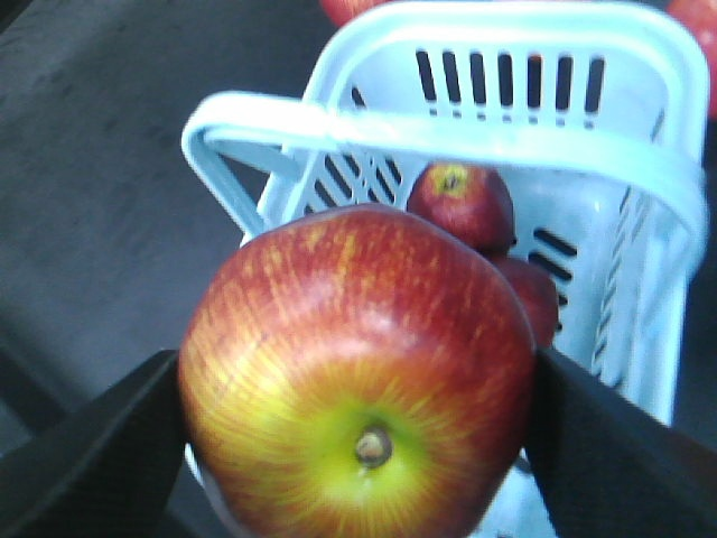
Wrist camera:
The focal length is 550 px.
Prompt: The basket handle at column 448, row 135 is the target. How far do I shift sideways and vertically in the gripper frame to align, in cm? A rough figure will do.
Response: Right by 3 cm; up by 4 cm

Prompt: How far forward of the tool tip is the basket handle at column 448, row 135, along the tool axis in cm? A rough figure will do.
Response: 7 cm

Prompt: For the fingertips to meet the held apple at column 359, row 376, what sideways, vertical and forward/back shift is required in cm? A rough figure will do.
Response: Right by 0 cm; up by 2 cm; back by 2 cm

